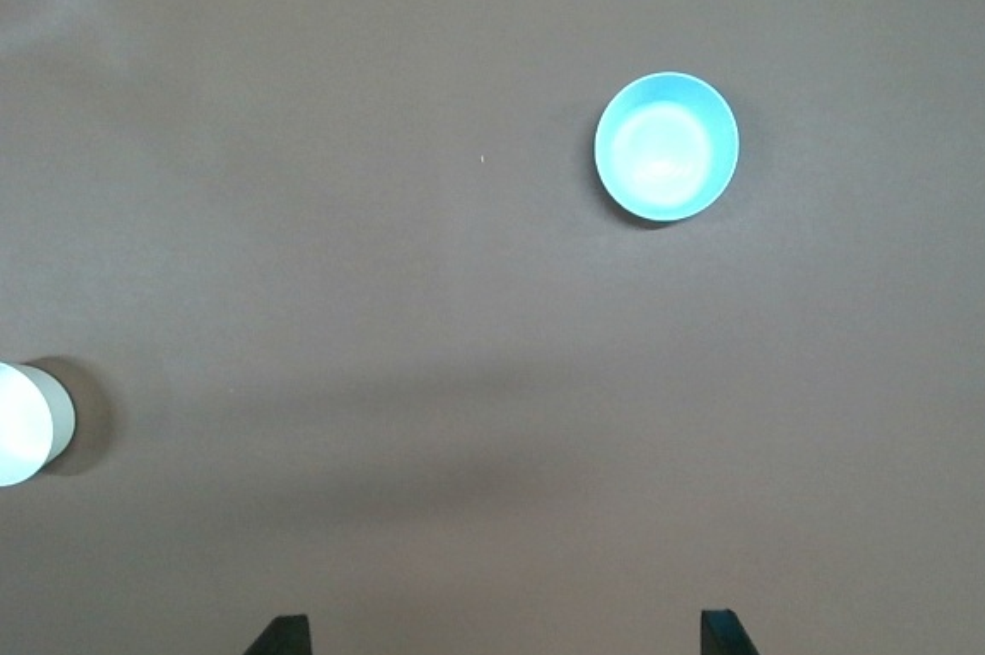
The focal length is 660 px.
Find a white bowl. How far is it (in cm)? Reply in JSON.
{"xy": [21, 422], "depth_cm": 59.4}
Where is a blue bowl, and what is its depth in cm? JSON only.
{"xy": [666, 147], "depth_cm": 58.6}
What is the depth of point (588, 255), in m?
0.603
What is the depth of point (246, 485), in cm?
64.9
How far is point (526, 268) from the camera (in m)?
0.607
